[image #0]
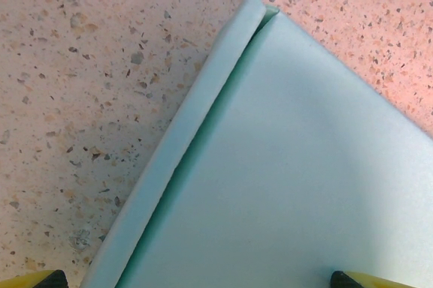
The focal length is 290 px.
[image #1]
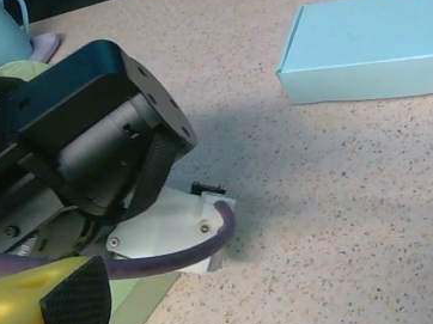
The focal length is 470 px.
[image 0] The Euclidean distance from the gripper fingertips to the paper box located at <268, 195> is 3.7 centimeters.
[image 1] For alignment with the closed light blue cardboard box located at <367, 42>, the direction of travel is right.
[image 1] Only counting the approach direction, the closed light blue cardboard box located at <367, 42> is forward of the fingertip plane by 33.2 centimeters.
